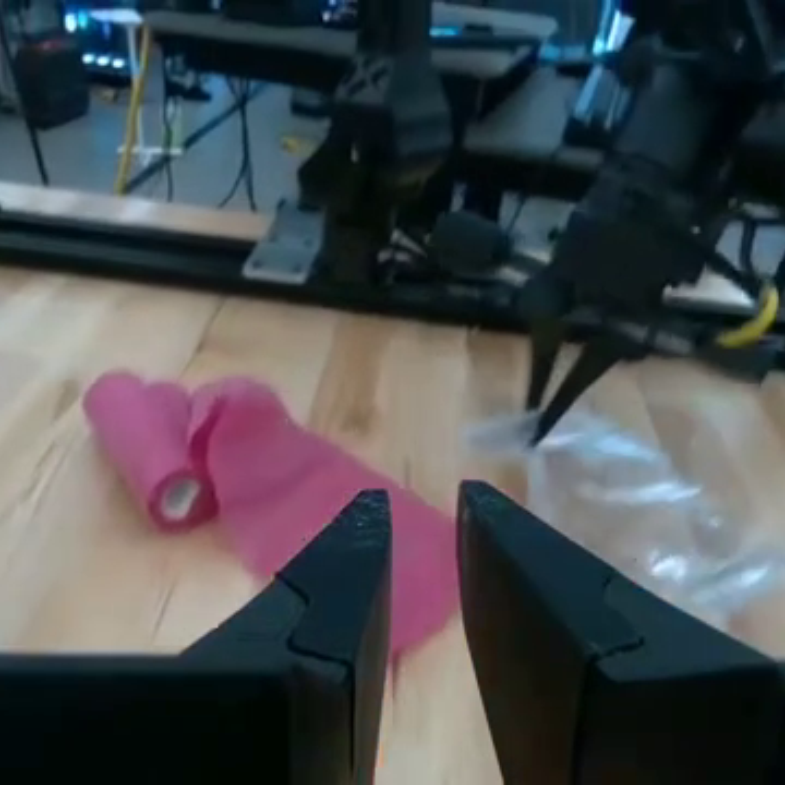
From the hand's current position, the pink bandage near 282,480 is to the left.
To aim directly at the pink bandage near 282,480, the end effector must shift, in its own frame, down.
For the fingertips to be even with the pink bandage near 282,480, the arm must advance 23.7cm.
